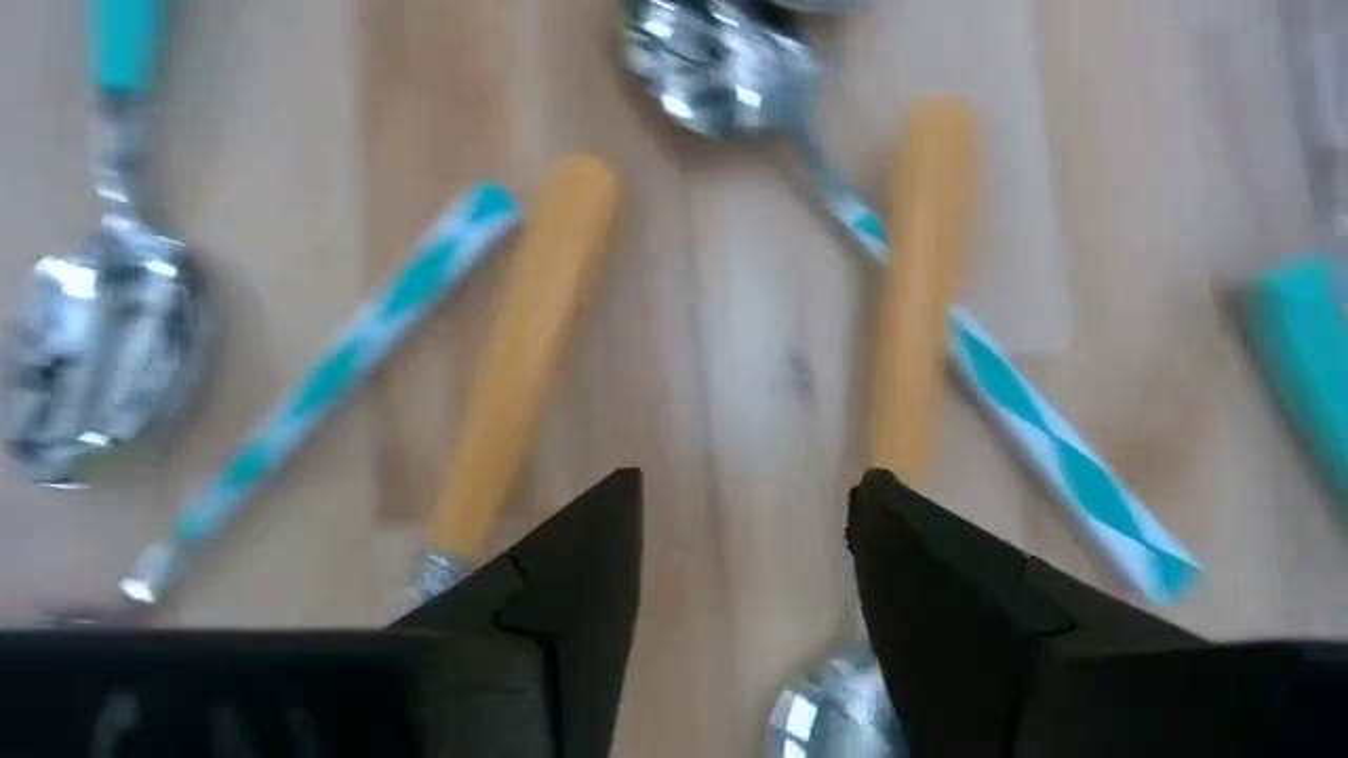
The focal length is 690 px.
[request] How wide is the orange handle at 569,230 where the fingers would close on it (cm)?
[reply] 1.7 cm
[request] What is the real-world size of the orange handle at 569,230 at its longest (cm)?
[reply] 9.7 cm
